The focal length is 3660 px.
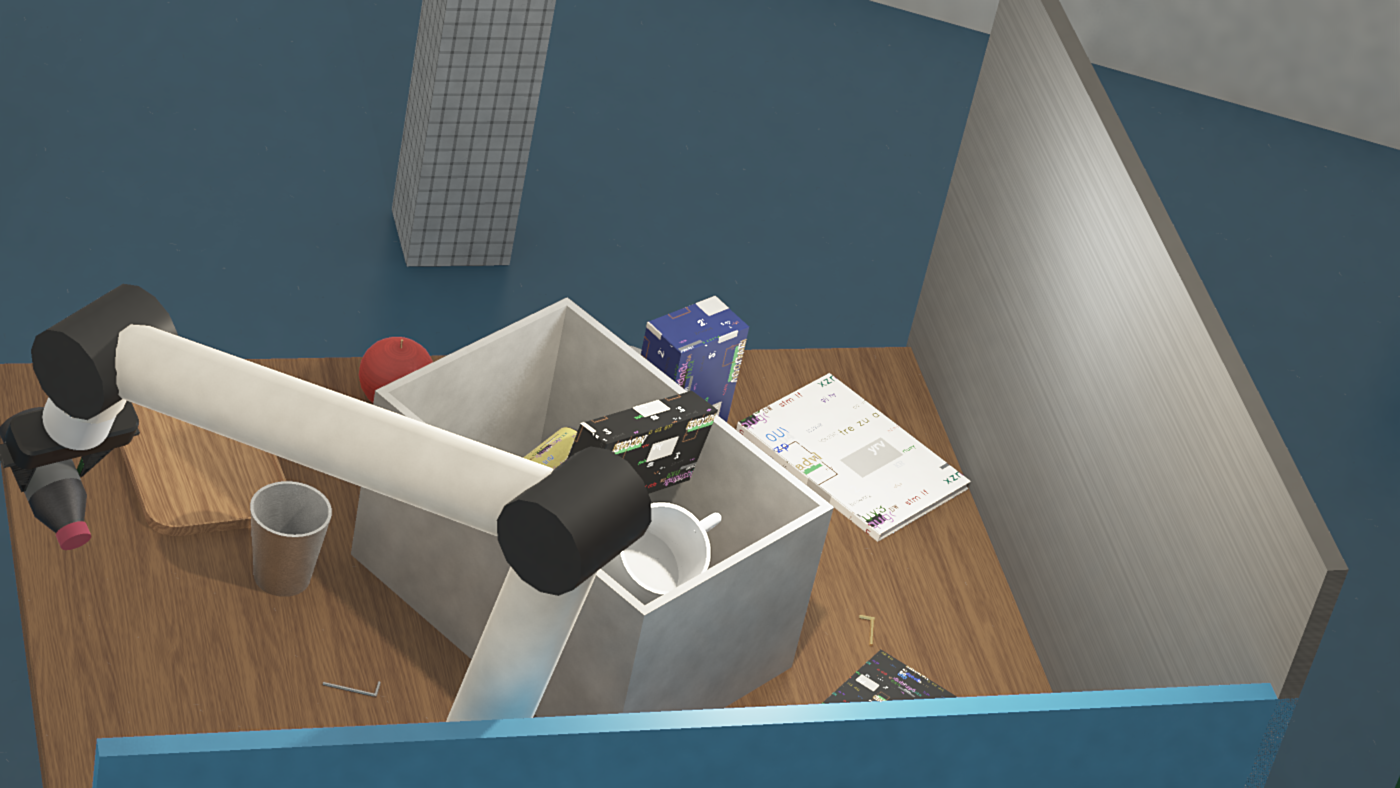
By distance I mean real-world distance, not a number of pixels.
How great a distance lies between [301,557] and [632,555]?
0.333m

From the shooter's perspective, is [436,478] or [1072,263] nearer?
[436,478]

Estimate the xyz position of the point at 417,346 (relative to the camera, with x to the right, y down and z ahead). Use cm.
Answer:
(-29.8, -5.0, 386.5)

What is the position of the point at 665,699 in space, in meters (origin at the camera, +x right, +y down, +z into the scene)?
(-0.033, 0.294, 3.526)

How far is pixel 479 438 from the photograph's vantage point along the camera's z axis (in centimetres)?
374.4

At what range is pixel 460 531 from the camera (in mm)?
3555

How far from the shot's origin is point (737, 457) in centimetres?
361.5

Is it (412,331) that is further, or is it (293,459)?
(412,331)

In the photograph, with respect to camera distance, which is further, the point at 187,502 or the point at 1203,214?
the point at 1203,214

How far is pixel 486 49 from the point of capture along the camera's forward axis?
4978 millimetres

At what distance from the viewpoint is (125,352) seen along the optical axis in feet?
10.392

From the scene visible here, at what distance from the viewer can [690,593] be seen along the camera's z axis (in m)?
3.436

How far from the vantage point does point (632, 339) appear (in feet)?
16.959

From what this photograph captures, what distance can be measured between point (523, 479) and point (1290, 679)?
72.0cm

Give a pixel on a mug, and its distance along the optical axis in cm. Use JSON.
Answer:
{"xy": [664, 553], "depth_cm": 355.2}

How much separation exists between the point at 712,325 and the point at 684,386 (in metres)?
0.070

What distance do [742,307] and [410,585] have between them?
1682 millimetres

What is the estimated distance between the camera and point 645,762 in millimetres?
3085

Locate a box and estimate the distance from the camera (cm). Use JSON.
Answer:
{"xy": [654, 437], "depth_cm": 354.2}
